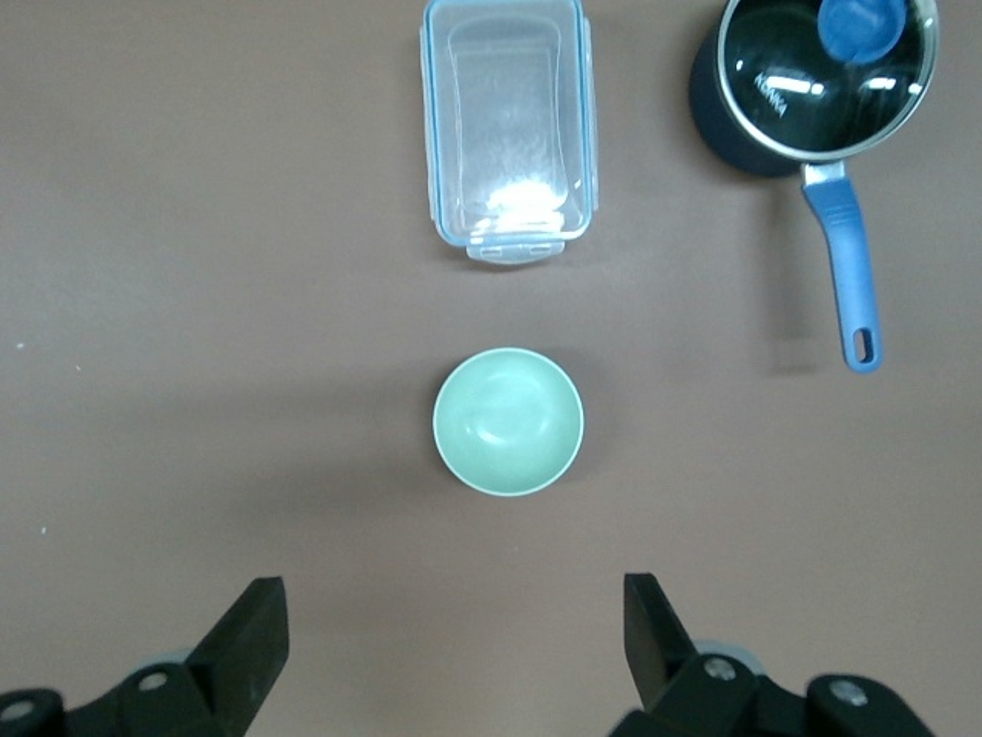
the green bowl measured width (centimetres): 13.7
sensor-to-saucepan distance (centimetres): 48.6
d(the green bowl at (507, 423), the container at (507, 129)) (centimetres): 26.8
